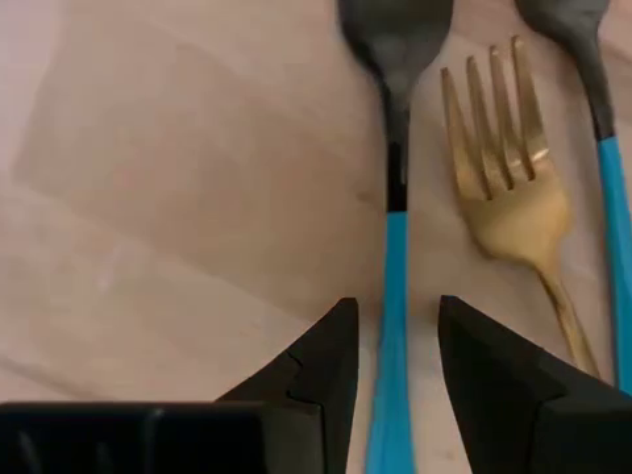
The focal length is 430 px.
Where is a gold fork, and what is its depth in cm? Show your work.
Pixel: (522, 198)
Endpoints: (470, 231), (568, 203)
Apparent size = √((568 − 470)² + (231 − 203)²) = 102 px
Physical size ≈ 2.4 cm
Distance = focal length × physical size ÷ apparent size = 430 × 2.4 ÷ 102 = 10.1 cm
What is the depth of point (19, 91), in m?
0.095
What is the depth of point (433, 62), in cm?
9.5
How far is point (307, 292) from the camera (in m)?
0.108
